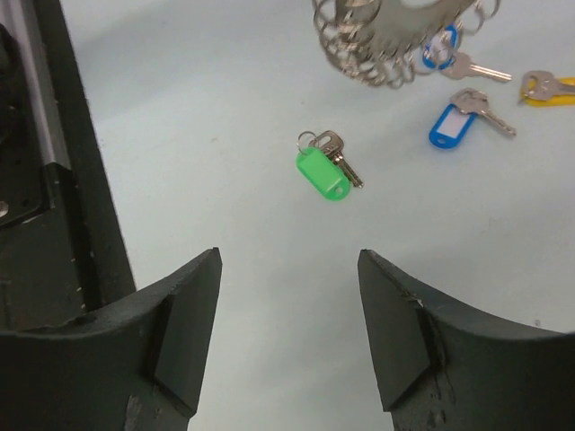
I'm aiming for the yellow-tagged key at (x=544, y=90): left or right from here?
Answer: right
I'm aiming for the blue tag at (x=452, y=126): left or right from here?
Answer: right
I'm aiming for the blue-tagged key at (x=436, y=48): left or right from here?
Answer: right
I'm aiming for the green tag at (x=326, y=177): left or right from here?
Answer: right
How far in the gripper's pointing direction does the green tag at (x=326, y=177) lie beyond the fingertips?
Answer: 106 mm
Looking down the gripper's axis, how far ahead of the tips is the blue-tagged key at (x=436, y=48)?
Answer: 199 mm
